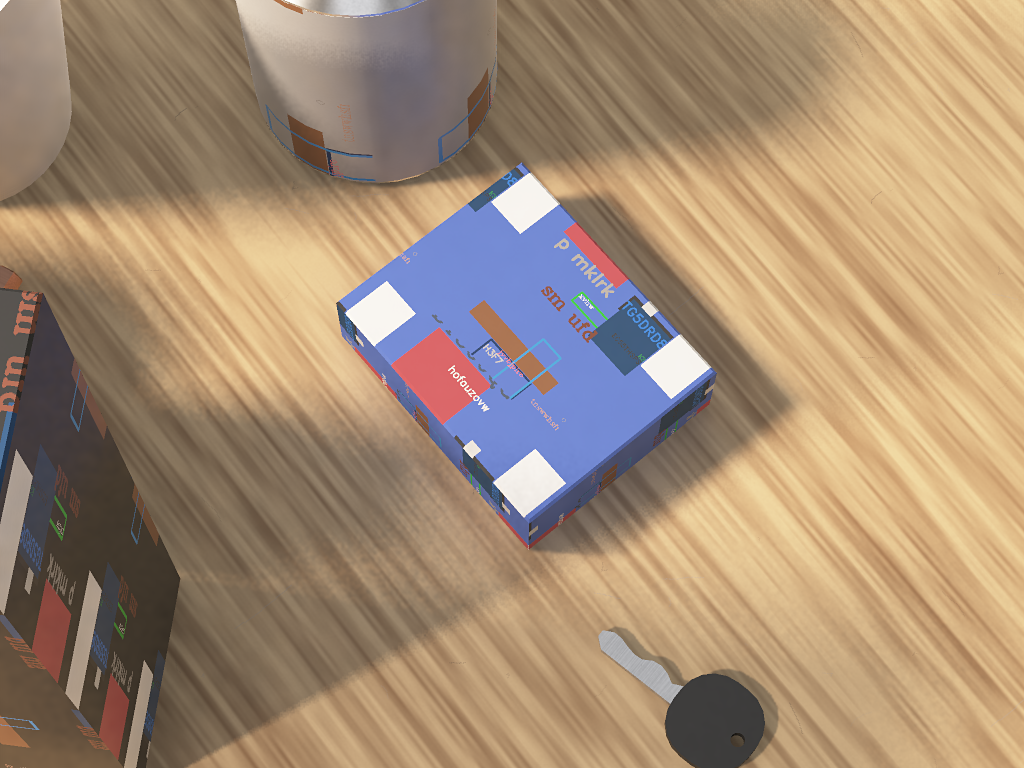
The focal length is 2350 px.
- range the spot at pixel (686, 379) to the box at (525, 354): 4.6 cm
- measured depth of the box at (525, 354): 66.3 cm
- estimated depth of the spot at pixel (643, 379): 66.0 cm
- lens-to-key at (697, 709) distance: 65.2 cm
